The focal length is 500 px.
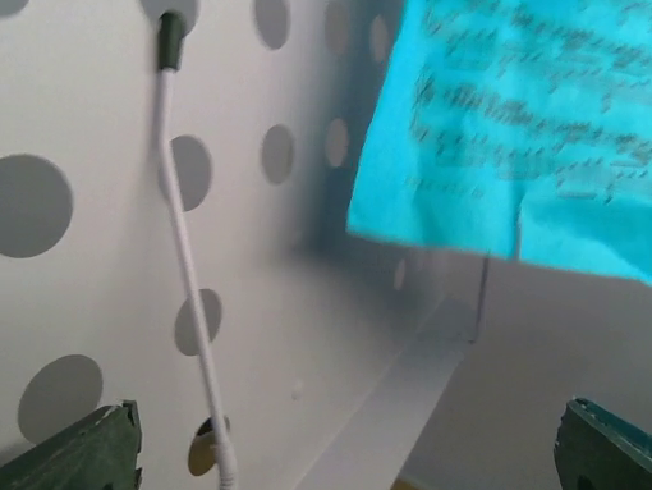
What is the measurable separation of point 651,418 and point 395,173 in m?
0.711

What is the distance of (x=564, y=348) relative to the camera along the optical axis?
0.733 meters

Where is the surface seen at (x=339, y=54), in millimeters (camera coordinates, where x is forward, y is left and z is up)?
(196, -5, 74)

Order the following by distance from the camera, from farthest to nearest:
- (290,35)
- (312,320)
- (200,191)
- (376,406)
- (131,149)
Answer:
(376,406)
(312,320)
(290,35)
(200,191)
(131,149)

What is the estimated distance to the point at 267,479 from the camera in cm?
19.3

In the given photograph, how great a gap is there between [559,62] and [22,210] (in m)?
0.189

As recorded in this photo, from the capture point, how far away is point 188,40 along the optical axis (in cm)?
12.9

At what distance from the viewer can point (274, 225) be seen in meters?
0.175

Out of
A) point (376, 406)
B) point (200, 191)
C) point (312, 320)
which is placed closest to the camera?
point (200, 191)

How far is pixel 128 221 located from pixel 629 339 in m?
0.739

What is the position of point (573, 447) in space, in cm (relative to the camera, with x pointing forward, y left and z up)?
(8.6, -4.4, -3.6)

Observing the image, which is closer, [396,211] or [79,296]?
[79,296]

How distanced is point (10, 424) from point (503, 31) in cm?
19.5

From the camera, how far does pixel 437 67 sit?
179 mm

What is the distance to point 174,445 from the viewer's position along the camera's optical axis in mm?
146

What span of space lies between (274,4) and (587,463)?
14.8cm

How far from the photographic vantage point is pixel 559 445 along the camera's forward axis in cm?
9.3

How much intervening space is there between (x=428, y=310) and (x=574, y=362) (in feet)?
1.606

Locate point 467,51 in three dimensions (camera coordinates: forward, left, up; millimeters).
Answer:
(182, -51, 70)

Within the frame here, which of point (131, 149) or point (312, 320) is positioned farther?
point (312, 320)

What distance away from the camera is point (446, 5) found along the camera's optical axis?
0.183 metres

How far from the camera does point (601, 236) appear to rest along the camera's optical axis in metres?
0.187

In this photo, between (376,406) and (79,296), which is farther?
(376,406)
